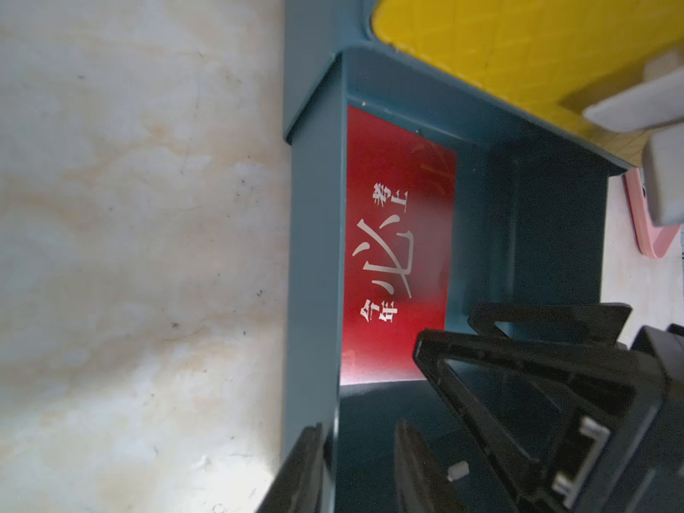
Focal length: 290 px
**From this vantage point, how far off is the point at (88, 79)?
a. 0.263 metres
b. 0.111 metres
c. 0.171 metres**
b. 0.111 metres

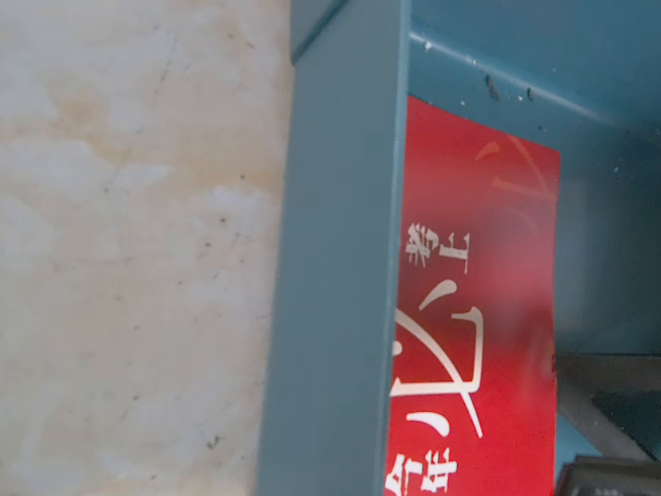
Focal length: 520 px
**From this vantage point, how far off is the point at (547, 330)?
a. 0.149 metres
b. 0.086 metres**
a. 0.149 metres

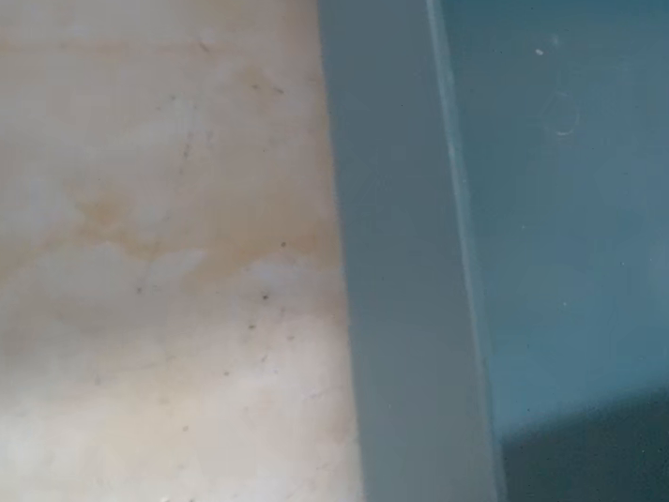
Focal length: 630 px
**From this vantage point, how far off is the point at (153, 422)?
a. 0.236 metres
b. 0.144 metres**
b. 0.144 metres

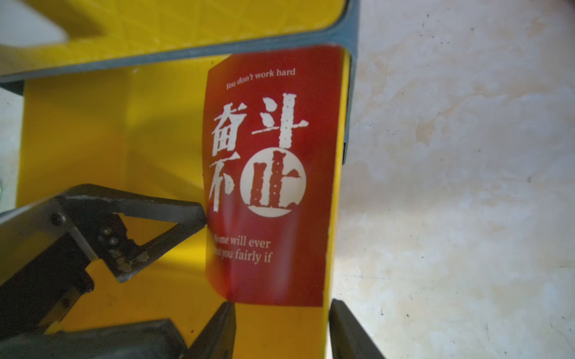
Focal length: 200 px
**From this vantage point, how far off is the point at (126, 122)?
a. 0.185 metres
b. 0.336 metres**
a. 0.185 metres

